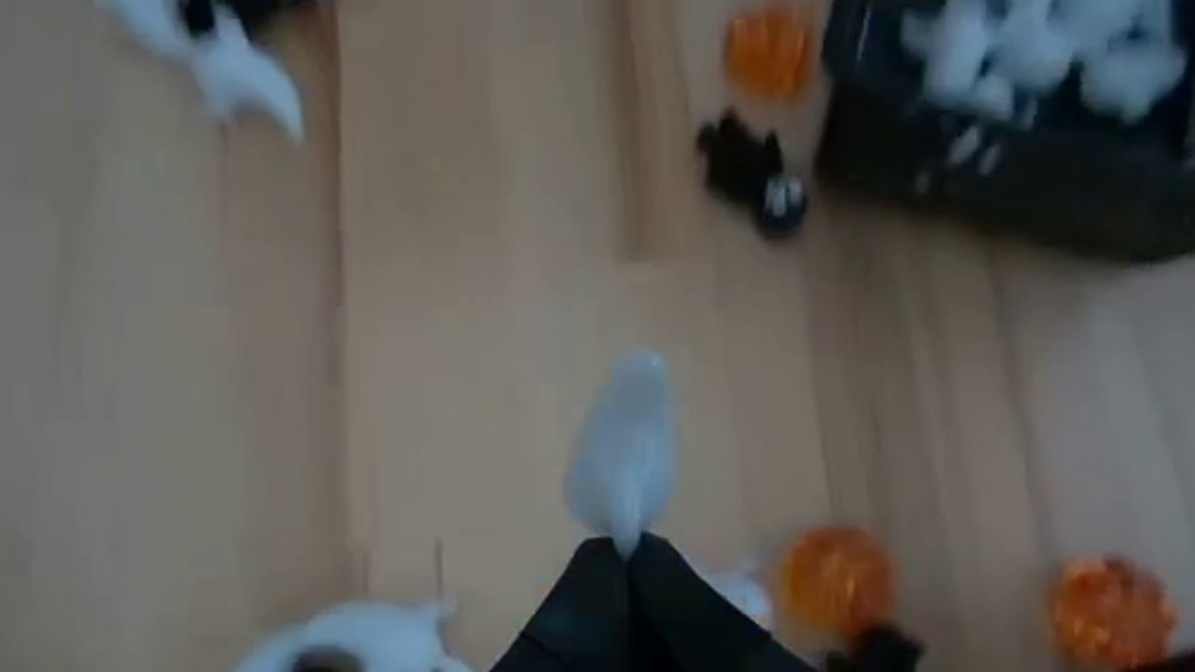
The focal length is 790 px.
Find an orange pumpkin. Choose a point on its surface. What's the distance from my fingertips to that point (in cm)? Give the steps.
Where the fingertips would meet: at (613, 568), depth ≈ 10.9 cm
Orange pumpkin: at (1114, 610), depth ≈ 17.6 cm
Ahead = object depth − fingertip depth = 17.6 − 10.9 = 6.7 cm
Right of the fingertips ≈ 11.9 cm
Down from the fingertips ≈ 2.1 cm
Straight-line distance = √(ahead² + right² + down²) = √(6.7² + 11.9² + 2.1²) = 13.8 cm
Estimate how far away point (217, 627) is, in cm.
17.6
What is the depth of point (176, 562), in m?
0.179
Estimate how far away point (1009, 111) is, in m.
0.202
